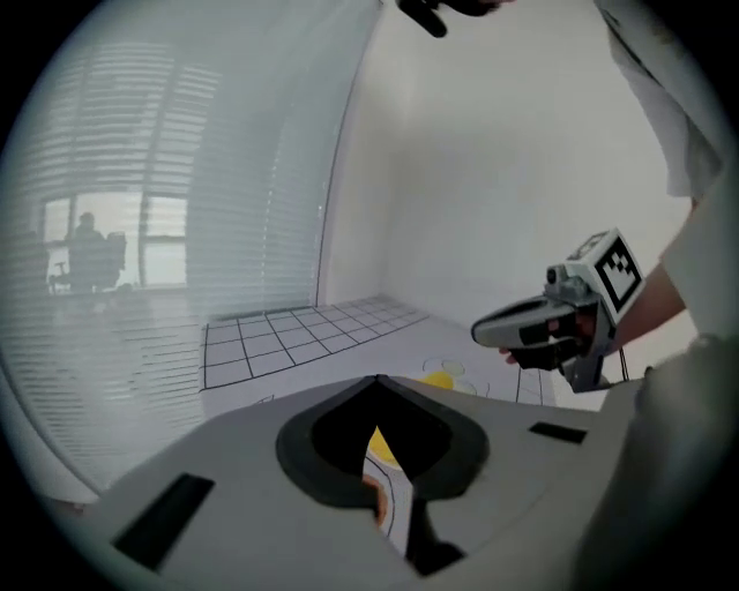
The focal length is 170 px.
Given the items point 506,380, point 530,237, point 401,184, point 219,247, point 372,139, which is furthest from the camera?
point 401,184

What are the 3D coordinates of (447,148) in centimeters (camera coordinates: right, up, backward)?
(26.8, 51.5, -48.1)

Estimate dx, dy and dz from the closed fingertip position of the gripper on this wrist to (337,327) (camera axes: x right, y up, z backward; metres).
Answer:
(-0.090, -0.028, -0.300)

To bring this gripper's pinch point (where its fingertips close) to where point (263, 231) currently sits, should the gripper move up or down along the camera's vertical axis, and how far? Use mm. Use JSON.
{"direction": "up", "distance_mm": 207}

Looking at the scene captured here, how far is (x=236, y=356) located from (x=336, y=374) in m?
0.17

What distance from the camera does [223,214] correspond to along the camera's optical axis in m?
0.30

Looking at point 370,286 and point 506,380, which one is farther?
point 370,286

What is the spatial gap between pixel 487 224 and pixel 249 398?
0.66 m

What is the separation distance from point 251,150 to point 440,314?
0.71 m

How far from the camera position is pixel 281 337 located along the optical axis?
1.054 feet

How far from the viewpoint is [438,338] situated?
0.42 m

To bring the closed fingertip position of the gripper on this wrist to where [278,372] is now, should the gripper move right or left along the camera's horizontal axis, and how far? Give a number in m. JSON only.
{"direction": "left", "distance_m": 0.148}

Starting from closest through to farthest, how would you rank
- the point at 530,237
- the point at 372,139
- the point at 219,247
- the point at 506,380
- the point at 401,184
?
the point at 506,380 < the point at 219,247 < the point at 530,237 < the point at 372,139 < the point at 401,184

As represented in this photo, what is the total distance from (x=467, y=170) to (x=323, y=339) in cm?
65.4

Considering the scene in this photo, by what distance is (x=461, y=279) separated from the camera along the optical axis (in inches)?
20.04

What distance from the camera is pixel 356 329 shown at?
1.353ft

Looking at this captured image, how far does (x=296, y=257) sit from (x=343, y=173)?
0.29 metres

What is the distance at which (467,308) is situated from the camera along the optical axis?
501 millimetres

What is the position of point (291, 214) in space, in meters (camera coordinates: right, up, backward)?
(-0.212, 0.210, -0.414)

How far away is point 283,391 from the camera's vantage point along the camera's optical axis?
0.20 metres

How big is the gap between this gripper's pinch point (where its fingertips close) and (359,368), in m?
0.18

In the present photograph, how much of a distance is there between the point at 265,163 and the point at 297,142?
109 mm

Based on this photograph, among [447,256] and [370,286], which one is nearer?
[447,256]

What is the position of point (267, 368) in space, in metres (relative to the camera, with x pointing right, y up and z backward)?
(-0.161, -0.117, -0.233)

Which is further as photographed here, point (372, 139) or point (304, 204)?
point (372, 139)

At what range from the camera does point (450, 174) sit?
49.1 centimetres

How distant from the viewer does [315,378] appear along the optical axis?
240mm
